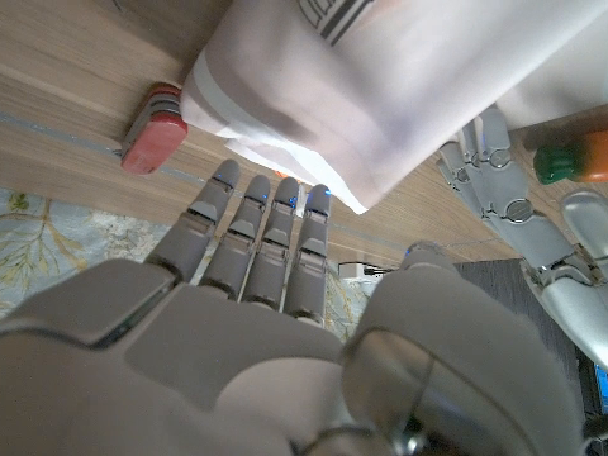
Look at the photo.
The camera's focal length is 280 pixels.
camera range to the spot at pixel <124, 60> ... 0.186 m
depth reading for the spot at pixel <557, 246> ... 0.175 m
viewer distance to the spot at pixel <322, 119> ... 0.171 m
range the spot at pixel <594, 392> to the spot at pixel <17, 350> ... 2.256 m
